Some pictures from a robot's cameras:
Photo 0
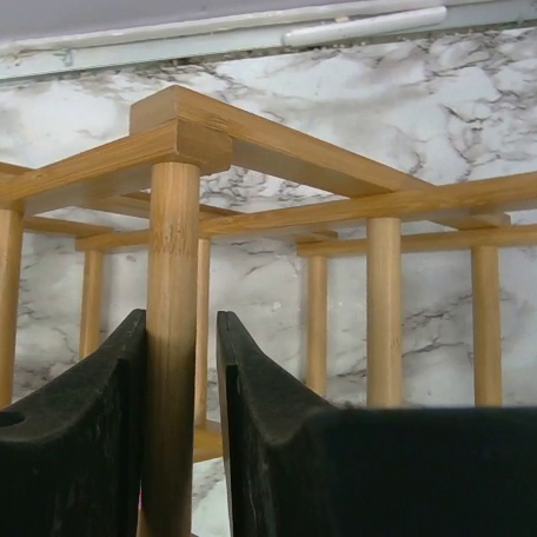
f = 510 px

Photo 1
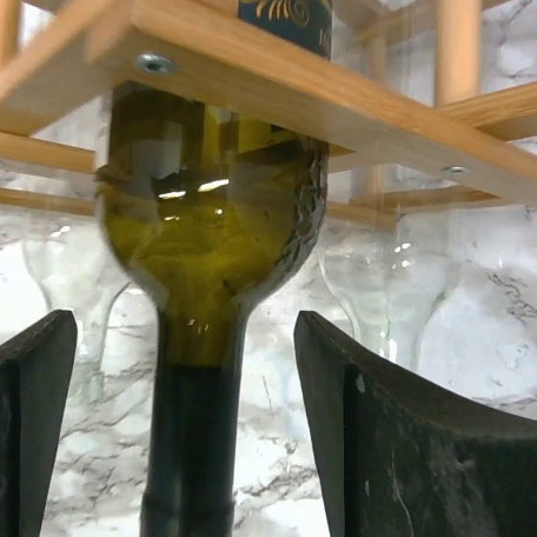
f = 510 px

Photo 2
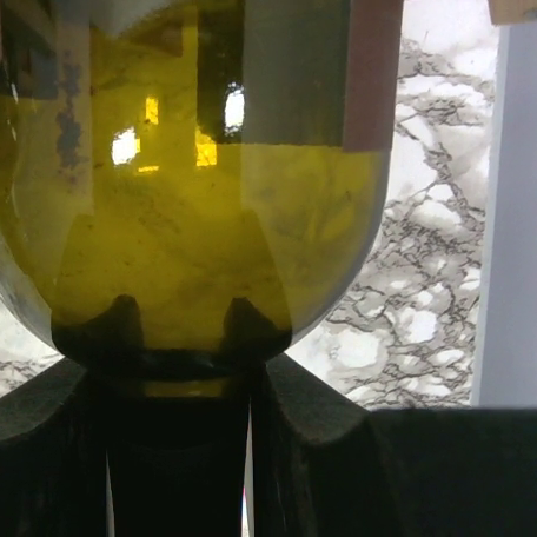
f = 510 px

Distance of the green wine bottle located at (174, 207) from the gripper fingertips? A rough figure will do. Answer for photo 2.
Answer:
8 cm
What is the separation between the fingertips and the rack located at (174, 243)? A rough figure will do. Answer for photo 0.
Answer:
3 cm
